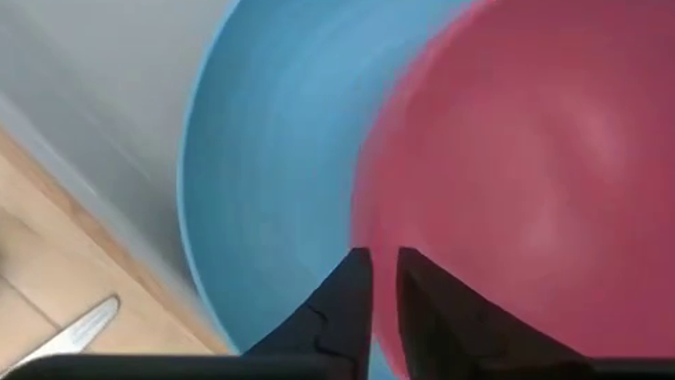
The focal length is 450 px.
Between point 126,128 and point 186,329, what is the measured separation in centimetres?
10.3

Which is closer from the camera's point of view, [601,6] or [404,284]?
[404,284]

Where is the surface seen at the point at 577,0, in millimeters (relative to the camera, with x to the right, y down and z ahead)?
(80, -63, 146)

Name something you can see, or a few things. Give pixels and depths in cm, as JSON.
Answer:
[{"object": "bowl", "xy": [559, 172], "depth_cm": 18.6}]

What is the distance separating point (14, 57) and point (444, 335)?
20.8 cm

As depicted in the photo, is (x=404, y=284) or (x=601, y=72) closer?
(x=404, y=284)

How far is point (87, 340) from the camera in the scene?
0.22 meters

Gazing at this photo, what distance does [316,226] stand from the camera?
209 millimetres

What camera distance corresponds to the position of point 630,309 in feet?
0.55

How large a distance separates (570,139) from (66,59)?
0.22 meters

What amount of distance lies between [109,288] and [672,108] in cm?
25.5

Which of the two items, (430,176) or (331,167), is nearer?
(430,176)

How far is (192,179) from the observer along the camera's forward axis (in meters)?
0.17

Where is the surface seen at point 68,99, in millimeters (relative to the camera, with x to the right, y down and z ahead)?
(-118, -39, 194)

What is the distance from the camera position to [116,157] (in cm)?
19.8

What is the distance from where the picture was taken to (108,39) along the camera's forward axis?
0.19 metres

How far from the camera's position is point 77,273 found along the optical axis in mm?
216

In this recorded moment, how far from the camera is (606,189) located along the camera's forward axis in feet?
0.59
